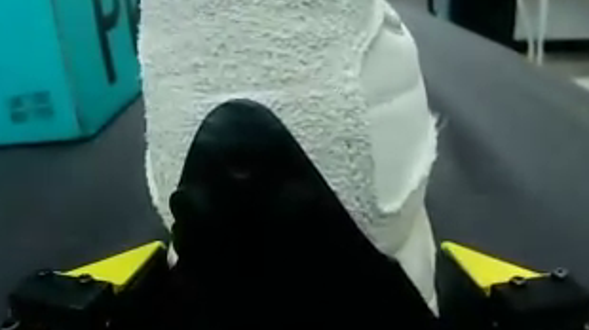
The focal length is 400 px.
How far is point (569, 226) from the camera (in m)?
0.14
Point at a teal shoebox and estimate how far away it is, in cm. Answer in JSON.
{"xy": [10, 35], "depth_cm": 22.5}
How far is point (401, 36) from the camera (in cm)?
8.9
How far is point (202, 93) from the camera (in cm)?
8.2
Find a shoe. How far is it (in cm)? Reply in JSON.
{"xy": [266, 27], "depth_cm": 7.7}
